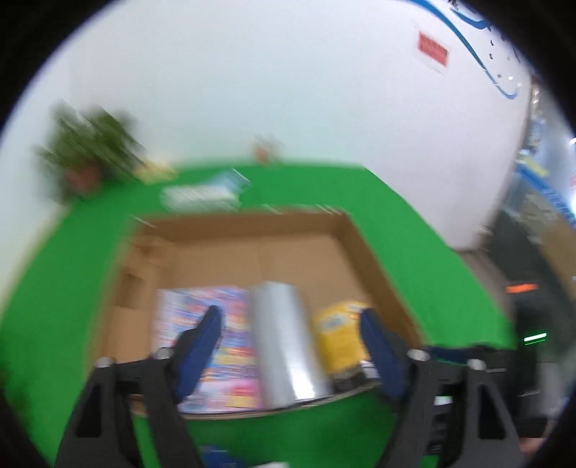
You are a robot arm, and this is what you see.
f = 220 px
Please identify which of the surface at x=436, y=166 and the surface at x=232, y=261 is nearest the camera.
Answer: The surface at x=232, y=261
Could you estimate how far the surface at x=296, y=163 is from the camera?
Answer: 35.9 inches
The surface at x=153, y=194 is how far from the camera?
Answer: 23.8 inches
